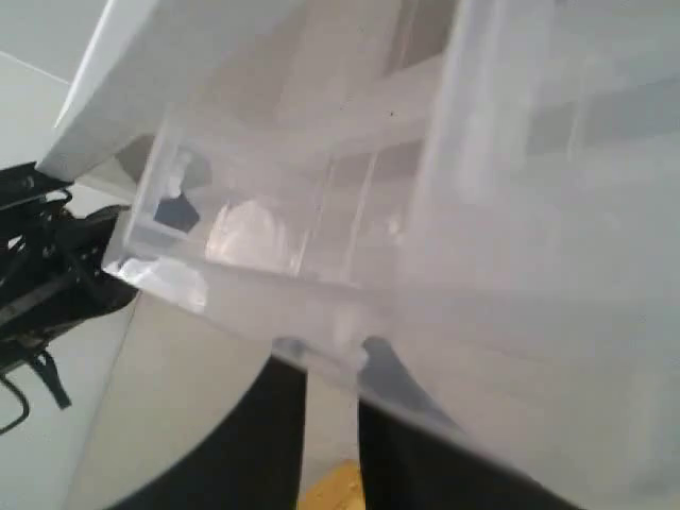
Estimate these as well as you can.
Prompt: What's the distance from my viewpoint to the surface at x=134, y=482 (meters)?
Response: about 0.671 m

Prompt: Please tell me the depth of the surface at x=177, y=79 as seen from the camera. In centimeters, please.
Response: about 14.3 cm

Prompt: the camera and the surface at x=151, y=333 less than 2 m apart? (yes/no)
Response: yes

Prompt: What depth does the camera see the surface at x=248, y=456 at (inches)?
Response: about 2.8 in

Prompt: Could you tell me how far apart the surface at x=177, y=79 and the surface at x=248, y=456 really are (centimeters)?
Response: about 10.7 cm

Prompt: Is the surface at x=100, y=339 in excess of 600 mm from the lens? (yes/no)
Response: yes

